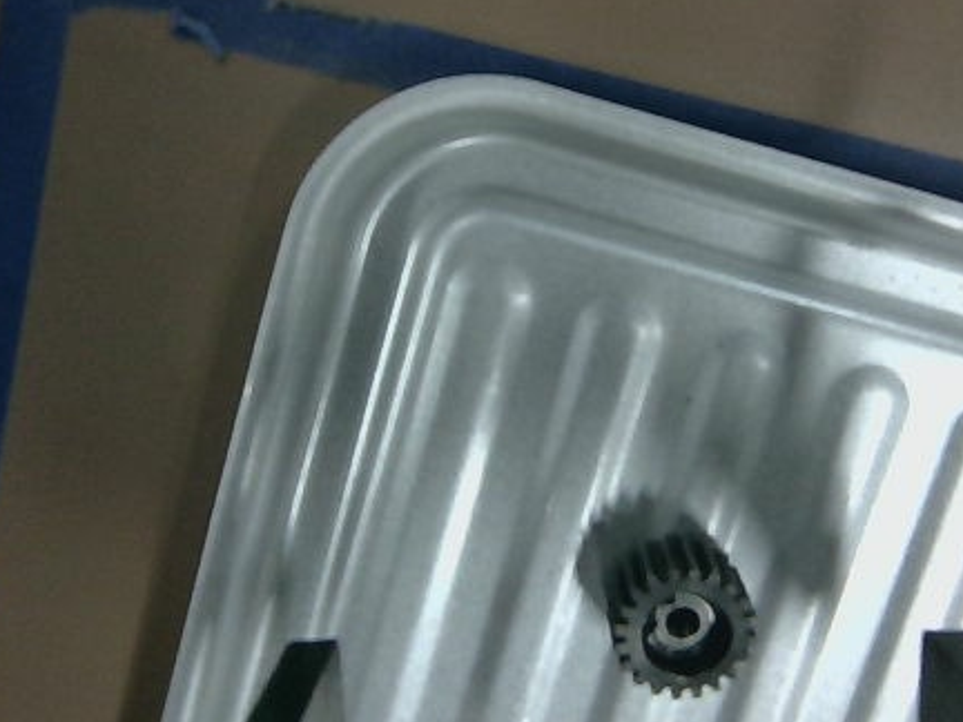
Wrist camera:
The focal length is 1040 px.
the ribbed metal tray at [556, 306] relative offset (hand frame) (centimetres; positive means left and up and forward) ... (1.1, 5.6, -0.1)
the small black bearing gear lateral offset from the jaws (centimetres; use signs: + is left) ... -0.8
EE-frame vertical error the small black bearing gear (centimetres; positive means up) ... 1.3
